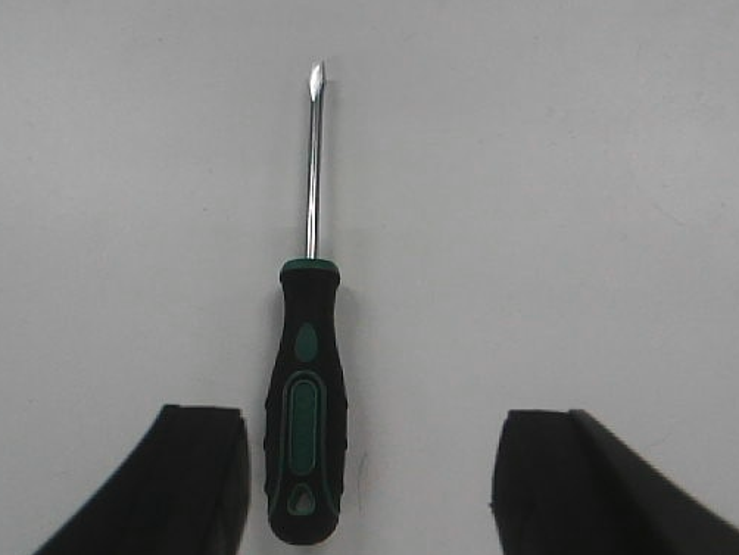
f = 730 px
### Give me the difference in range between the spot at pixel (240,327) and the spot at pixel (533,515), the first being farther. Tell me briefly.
Approximately 219 mm.

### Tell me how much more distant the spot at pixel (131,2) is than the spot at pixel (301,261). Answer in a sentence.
The spot at pixel (131,2) is 68 mm farther back.

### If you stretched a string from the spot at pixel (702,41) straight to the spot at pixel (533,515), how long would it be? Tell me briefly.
Around 315 mm.

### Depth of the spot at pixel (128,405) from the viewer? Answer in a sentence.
That's 304 mm.

